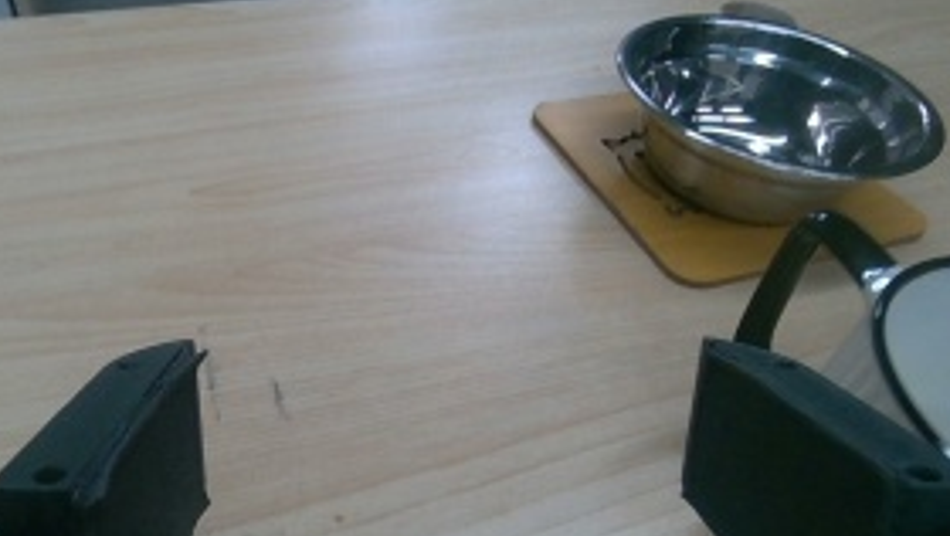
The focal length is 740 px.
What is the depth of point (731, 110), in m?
0.36
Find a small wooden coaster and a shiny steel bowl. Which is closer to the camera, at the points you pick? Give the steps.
Small wooden coaster: at (710, 252), depth ≈ 31.0 cm
Shiny steel bowl: at (785, 117), depth ≈ 35.1 cm
Comparison: 31.0 < 35.1
Closer to the camera: small wooden coaster
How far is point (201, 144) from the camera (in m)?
0.34
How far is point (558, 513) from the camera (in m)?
0.23
